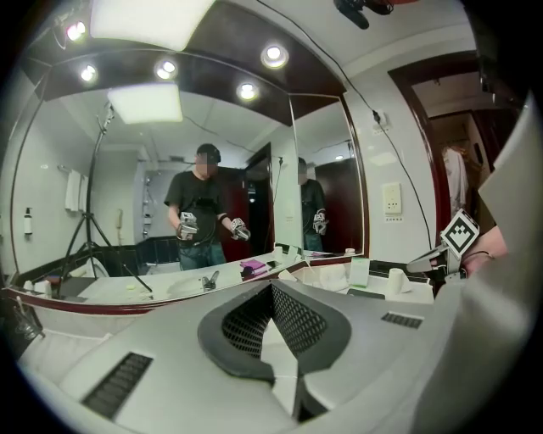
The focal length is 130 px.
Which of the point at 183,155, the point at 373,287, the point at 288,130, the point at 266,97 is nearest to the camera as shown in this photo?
the point at 373,287

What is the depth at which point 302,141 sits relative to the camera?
38.60 inches

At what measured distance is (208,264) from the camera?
965 mm

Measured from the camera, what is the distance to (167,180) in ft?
5.96

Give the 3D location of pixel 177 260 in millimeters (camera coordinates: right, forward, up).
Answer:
(-1698, 2011, -871)

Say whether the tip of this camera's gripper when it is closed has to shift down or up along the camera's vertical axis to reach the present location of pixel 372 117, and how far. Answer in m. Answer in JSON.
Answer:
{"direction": "up", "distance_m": 0.603}

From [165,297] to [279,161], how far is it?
4.257ft

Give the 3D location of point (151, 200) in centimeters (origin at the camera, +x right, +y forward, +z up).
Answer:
(-195.4, 167.9, 22.7)

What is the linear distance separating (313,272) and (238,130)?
5.062ft

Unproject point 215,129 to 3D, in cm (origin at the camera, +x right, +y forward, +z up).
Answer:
(-60.1, 121.4, 95.1)

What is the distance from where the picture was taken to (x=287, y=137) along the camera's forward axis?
1.08 metres

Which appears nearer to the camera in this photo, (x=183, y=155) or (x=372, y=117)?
(x=372, y=117)

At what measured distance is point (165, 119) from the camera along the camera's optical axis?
546 millimetres

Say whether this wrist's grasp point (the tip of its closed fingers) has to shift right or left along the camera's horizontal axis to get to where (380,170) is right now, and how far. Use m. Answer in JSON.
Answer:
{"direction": "right", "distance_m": 0.576}

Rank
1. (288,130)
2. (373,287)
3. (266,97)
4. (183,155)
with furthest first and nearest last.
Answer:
(183,155) > (288,130) > (266,97) > (373,287)

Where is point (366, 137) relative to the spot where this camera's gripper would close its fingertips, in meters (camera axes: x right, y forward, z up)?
(0.544, 0.450, 0.489)

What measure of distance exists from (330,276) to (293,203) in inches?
25.79

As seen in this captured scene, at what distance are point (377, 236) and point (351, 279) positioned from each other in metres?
0.27

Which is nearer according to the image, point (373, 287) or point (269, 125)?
point (373, 287)

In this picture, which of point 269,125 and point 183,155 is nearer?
point 269,125

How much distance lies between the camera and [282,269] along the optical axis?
0.54 metres

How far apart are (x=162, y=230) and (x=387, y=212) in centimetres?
278.3

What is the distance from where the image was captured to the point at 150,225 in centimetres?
168.7

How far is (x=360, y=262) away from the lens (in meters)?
0.54

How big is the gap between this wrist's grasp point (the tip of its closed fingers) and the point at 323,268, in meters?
0.59

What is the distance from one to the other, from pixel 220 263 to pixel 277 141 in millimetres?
1271

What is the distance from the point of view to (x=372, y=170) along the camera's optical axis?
1.837ft
